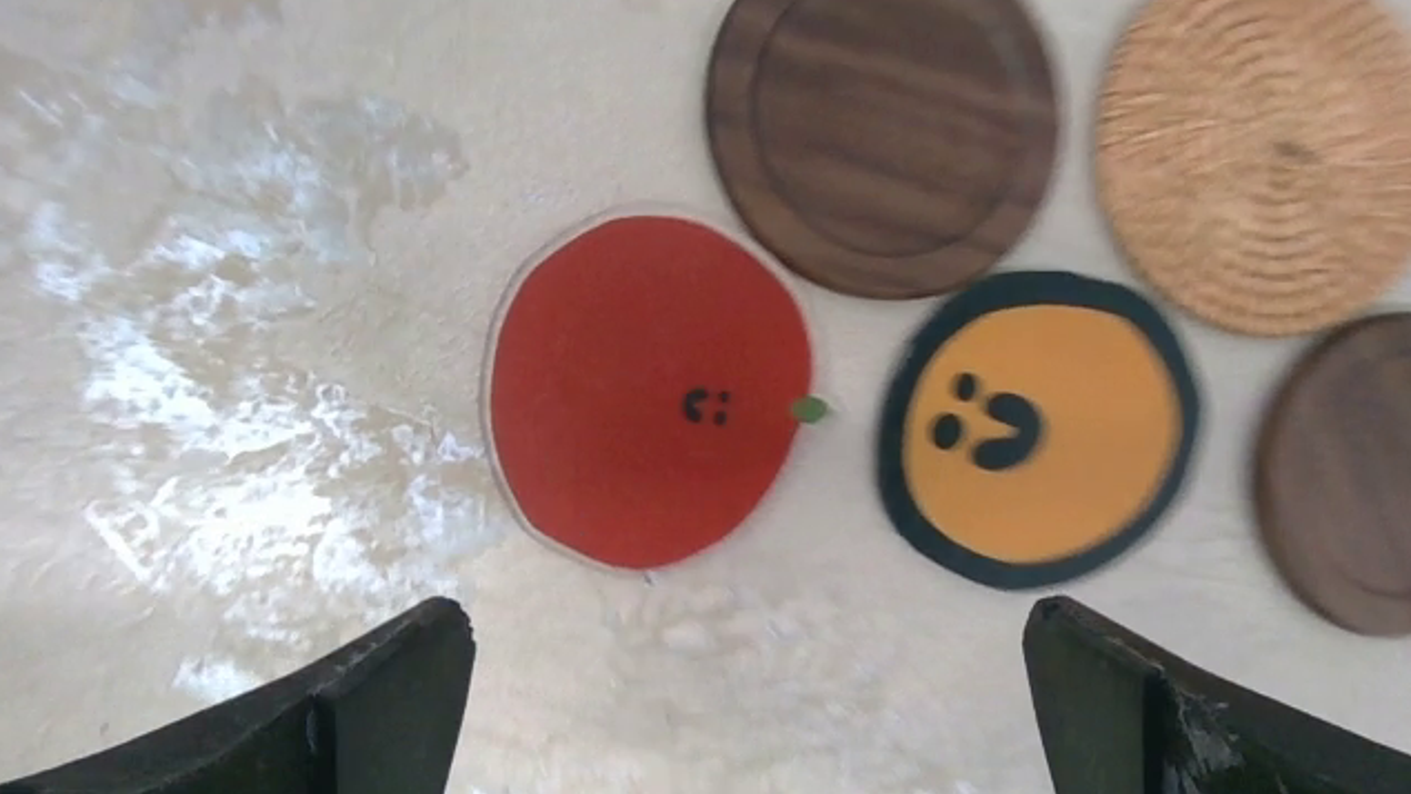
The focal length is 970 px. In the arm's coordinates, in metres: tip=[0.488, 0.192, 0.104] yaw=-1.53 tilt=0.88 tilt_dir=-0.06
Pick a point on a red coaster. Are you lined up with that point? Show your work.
Red coaster: pixel (652, 345)
Spot straight below the gripper: (705, 569)
Gap right in the picture ~ -0.014 m
Gap up in the picture ~ 0.055 m
Picture right, in the arm's axes = (cos(yaw), sin(yaw)) = (cos(-1.53), sin(-1.53)) = (0.041, -0.999)
Picture up, in the arm's axes = (-sin(yaw), cos(yaw)) = (0.999, 0.041)
Move = gap right * picture right + gap up * picture up = -0.014 * (0.041, -0.999) + 0.055 * (0.999, 0.041) = (0.054, 0.016) m
Goal = tip + move = (0.488, 0.192) + (0.054, 0.016) = (0.542, 0.208) m
Distance to move = sqrt(0.054**2 + 0.016**2) = 0.056 m
Lined up (within 0.02 m)? 0.056 >= 0.02, so no
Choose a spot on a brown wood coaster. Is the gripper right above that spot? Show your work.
Brown wood coaster: pixel (881, 78)
Spot straight below the gripper: (705, 569)
Gap right in the picture ~ 0.042 m
Gap up in the picture ~ 0.119 m
Picture right, in the arm's axes = (cos(yaw), sin(yaw)) = (cos(-1.53), sin(-1.53)) = (0.041, -0.999)
Picture up, in the arm's axes = (-sin(yaw), cos(yaw)) = (0.999, 0.041)
Move = gap right * picture right + gap up * picture up = 0.042 * (0.041, -0.999) + 0.119 * (0.999, 0.041) = (0.121, -0.037) m
Goal = tip + move = (0.488, 0.192) + (0.121, -0.037) = (0.609, 0.155) m
Distance to move = sqrt(0.121**2 + (-0.037)**2) = 0.127 m
Lined up (within 0.02 m)? 0.127 >= 0.02, so no
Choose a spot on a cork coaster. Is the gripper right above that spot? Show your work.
Cork coaster: pixel (1267, 101)
Spot straight below the gripper: (705, 569)
Gap right in the picture ~ 0.146 m
Gap up in the picture ~ 0.121 m
Picture right, in the arm's axes = (cos(yaw), sin(yaw)) = (cos(-1.53), sin(-1.53)) = (0.041, -0.999)
Picture up, in the arm's axes = (-sin(yaw), cos(yaw)) = (0.999, 0.041)
Move = gap right * picture right + gap up * picture up = 0.146 * (0.041, -0.999) + 0.121 * (0.999, 0.041) = (0.127, -0.141) m
Goal = tip + move = (0.488, 0.192) + (0.127, -0.141) = (0.615, 0.051) m
Distance to move = sqrt(0.127**2 + (-0.141)**2) = 0.190 m
Lined up (within 0.02 m)? 0.190 >= 0.02, so no
